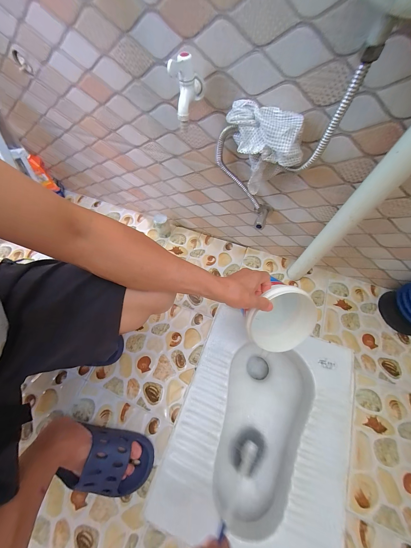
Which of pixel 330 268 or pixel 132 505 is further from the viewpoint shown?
pixel 330 268

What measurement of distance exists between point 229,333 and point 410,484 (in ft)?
1.726

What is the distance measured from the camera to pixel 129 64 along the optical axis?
38.6 cm

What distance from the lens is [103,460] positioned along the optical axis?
424 millimetres

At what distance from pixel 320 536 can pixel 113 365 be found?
615mm

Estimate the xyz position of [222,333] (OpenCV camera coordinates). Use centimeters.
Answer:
(5.4, 18.4, 60.5)

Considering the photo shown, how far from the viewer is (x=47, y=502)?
445 mm

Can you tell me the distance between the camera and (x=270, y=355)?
0.727 m

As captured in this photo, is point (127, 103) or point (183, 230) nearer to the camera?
point (127, 103)

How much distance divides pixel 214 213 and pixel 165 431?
0.643m

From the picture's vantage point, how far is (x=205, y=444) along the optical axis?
492 mm

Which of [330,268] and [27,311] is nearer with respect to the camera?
[27,311]

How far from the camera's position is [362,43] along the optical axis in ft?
0.808

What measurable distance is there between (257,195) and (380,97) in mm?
269

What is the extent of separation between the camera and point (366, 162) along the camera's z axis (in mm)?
380

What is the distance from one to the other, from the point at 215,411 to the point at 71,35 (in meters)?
0.891

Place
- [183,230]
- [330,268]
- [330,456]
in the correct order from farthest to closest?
1. [183,230]
2. [330,268]
3. [330,456]

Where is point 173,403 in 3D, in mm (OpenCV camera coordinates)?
(-87, 353, 528)

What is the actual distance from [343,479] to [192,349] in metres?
0.466

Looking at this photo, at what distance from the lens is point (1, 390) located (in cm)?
33.2

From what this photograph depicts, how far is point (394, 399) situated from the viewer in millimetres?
520

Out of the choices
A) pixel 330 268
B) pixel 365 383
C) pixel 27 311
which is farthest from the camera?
pixel 330 268

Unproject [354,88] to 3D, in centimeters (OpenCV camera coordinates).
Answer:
(20.3, -25.3, 26.6)
